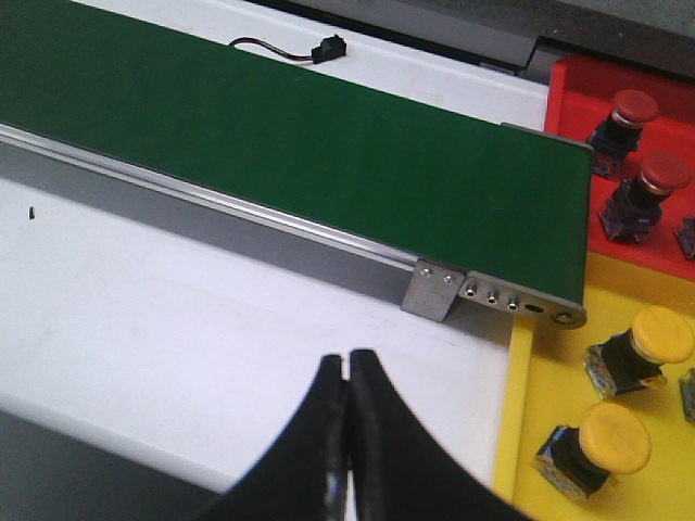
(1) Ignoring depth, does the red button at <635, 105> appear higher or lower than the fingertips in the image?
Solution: higher
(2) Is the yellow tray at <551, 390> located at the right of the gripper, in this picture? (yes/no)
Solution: yes
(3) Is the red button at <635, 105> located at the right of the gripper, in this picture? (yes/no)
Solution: yes
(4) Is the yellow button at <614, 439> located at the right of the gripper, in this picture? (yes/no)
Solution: yes
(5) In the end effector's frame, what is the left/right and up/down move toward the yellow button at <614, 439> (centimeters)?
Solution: 14.1 centimeters to the right and 12.6 centimeters down
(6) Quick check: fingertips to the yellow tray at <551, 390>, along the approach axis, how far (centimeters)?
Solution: 22.5 centimeters
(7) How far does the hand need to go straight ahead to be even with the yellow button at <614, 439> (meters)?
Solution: 0.138 meters
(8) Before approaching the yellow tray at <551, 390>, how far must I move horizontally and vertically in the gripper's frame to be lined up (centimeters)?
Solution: 14.2 centimeters to the right and 15.7 centimeters down
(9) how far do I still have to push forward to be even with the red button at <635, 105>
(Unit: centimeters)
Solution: 36.9 centimeters
